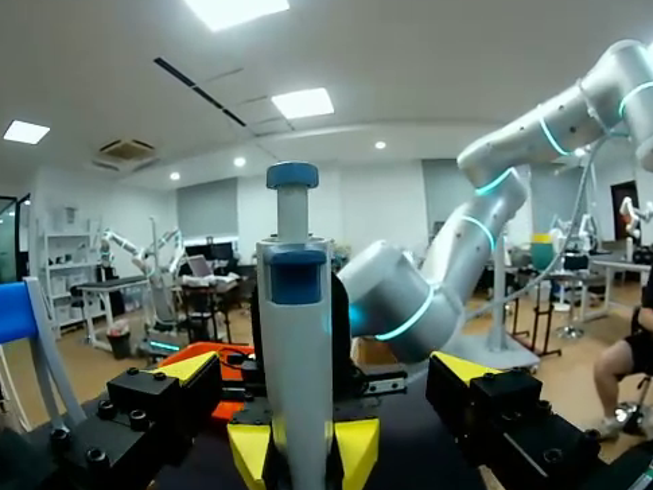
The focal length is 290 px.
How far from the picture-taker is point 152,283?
8.279ft

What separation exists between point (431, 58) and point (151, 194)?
5.672 metres

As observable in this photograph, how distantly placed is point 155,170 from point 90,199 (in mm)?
1337

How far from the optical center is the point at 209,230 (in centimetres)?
564.4

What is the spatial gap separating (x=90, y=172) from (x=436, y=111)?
5.546 m

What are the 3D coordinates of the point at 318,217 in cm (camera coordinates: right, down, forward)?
(-14.6, -50.4, 522.8)

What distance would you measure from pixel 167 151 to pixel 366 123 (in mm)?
3004

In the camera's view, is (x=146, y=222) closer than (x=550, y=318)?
No

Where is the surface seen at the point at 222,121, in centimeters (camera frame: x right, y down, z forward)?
(-129.0, -155.3, 318.8)

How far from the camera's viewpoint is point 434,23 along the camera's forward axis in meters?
1.567

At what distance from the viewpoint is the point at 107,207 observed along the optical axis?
4028mm

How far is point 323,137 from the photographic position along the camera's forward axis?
3888 millimetres

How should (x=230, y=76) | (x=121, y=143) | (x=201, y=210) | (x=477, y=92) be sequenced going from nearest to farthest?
(x=230, y=76) < (x=477, y=92) < (x=121, y=143) < (x=201, y=210)

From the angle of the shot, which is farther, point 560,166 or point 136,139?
point 560,166

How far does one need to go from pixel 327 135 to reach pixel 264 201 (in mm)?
2278

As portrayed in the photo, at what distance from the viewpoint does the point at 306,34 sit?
5.770 ft

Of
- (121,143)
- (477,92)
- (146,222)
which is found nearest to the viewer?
(477,92)

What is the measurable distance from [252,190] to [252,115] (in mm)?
2586

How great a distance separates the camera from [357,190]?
5.153m

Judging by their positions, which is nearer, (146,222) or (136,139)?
(136,139)

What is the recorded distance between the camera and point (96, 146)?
282.5 centimetres

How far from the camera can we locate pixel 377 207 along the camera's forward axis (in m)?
5.131

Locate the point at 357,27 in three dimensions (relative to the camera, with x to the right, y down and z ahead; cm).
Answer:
(24.0, -164.6, 169.5)
